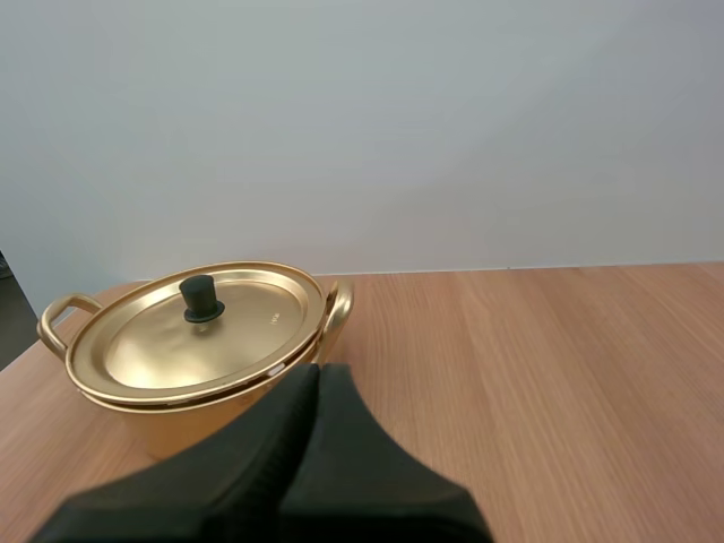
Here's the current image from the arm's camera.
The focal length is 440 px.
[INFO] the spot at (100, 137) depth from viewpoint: 44.1 centimetres
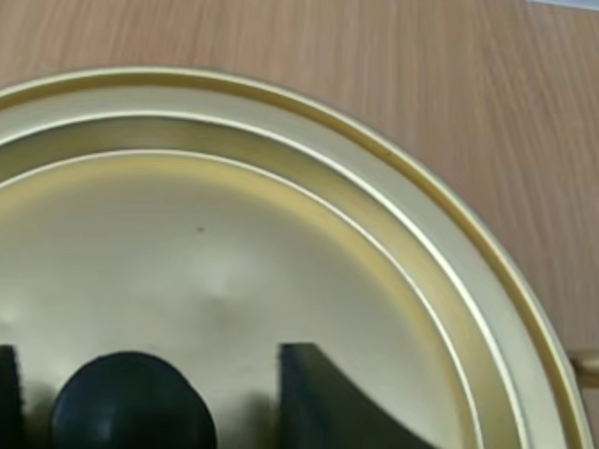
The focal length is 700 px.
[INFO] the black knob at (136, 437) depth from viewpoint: 10.6 centimetres
